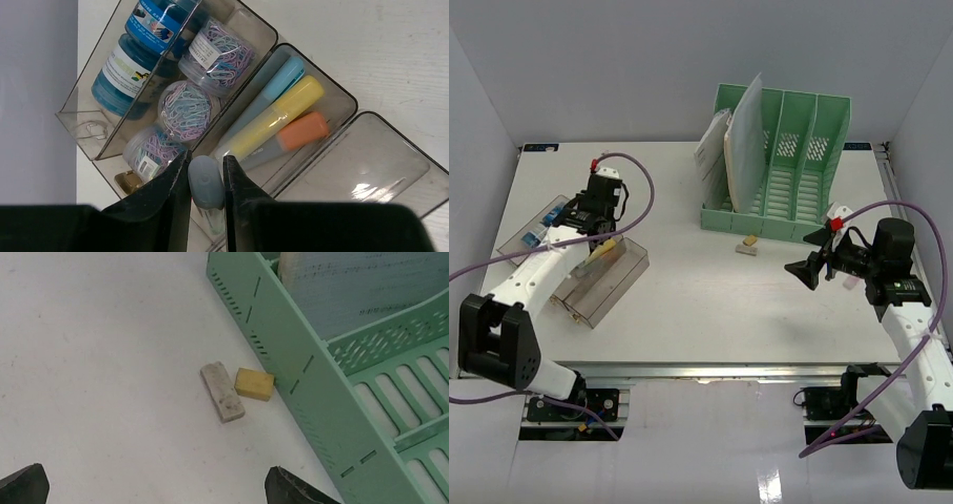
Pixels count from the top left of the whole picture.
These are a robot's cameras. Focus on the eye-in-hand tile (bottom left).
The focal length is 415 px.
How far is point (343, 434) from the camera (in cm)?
29.9
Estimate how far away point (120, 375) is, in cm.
37.5
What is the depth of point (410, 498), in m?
0.255
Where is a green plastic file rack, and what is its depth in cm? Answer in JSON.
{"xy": [385, 383], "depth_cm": 37.6}
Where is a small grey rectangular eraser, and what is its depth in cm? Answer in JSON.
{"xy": [220, 391], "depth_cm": 35.8}
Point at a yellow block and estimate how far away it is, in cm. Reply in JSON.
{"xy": [254, 385], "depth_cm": 36.0}
